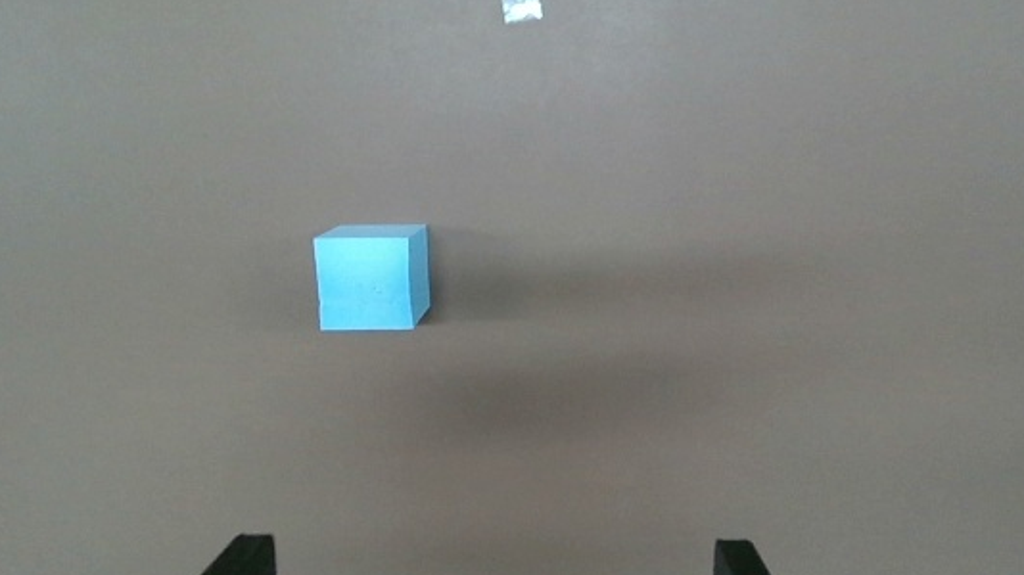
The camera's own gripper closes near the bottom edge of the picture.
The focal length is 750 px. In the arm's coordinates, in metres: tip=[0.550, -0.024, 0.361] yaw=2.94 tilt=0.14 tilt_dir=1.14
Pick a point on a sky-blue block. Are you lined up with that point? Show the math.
Sky-blue block: at (371, 263)
Where the gripper would land: (546, 245)
Gap right in the image ≈ -0.109 m
Gap up in the image ≈ 0.002 m
Image right, in the arm's axes = (cos(yaw), sin(yaw)) = (cos(2.94), sin(2.94)) = (-0.980, 0.200)
Image up, in the arm's axes = (-sin(yaw), cos(yaw)) = (-0.200, -0.980)
Move = gap right * image right + gap up * image up = -0.109 * (-0.980, 0.200) + 0.002 * (-0.200, -0.980) = (0.106, -0.024) m
Goal = tip + move = (0.550, -0.024) + (0.106, -0.024) = (0.656, -0.048) m
Length of the move = sqrt(0.106^2 + (-0.024)^2) = 0.109 m
Lined up (within 0.02 m)? 0.109 >= 0.02, so no
